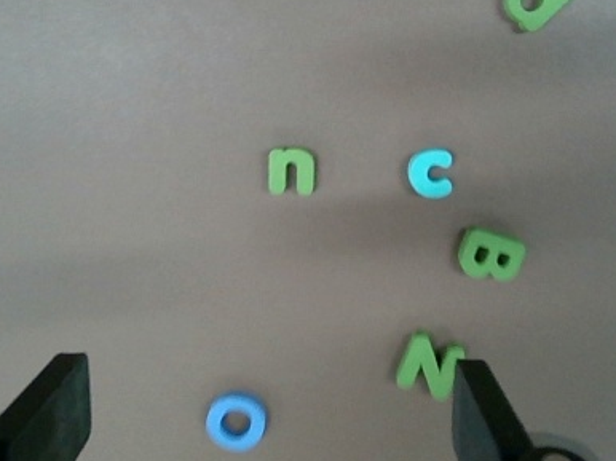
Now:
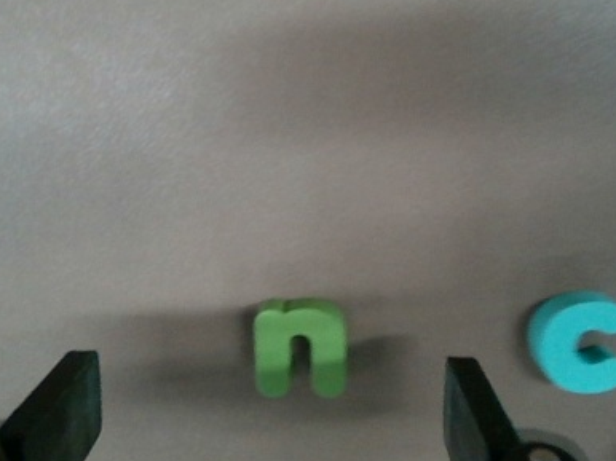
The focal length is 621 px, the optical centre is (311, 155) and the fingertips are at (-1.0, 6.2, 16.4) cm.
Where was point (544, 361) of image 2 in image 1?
[412, 178]
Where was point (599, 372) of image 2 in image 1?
[439, 187]
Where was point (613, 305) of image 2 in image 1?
[447, 152]
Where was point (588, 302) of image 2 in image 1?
[434, 150]
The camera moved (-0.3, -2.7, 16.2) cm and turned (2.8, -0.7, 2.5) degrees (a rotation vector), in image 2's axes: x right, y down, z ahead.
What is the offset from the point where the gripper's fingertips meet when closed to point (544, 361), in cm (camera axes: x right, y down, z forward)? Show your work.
In image 1: (412, 178)
Lens distortion: small
Without the rotation = (412, 178) rotated by (-2.8, 0.7, -2.5) degrees = (422, 204)
Shift in y = 204 − 361 = -157 px
Pixels from centre = 204 − 155 = 49 px
Depth = (focal length × move down − pixels from centre × move ahead) ÷ shift = (621 × (-2.7) − 49 × 16.2) ÷ (-157) = (-1676.7 − 793.8) ÷ (-157) = -2470.5 ÷ (-157) = 15.7 cm
Right of the camera = (x − centre x) × depth ÷ focal length = (544 − 311) × 15.7 ÷ 621 = 5.9 cm
Down from the camera = (y − centre y) × depth ÷ focal length = (361 − 155) × 15.7 ÷ 621 = 5.2 cm
From the fingertips = (right, down, depth) − fingertips = (5.9, 5.2, 15.7) − (-1.0, 6.2, 16.4) = (6.9, -1.0, -0.7) cm
Between the fingers? no
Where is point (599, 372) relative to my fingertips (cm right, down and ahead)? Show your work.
In image 1: (439, 187)
Lens distortion: small
Without the rotation = (439, 187) rotated by (-2.8, 0.7, -2.5) degrees = (449, 212)
Shift in y = 212 − 372 = -160 px
Pixels from centre = 212 − 155 = 57 px
Depth = (focal length × move down − pixels from centre × move ahead) ÷ shift = (621 × (-2.7) − 57 × 16.2) ÷ (-160) = (-1676.7 − 923.4) ÷ (-160) = -2600.1 ÷ (-160) = 16.3 cm
Right of the camera = (x − centre x) × depth ÷ focal length = (599 − 311) × 16.3 ÷ 621 = 7.6 cm
Down from the camera = (y − centre y) × depth ÷ focal length = (372 − 155) × 16.3 ÷ 621 = 5.7 cm
From the fingertips = (right, down, depth) − fingertips = (7.6, 5.7, 16.3) − (-1.0, 6.2, 16.4) = (8.6, -0.5, -0.1) cm
Between the fingers? no
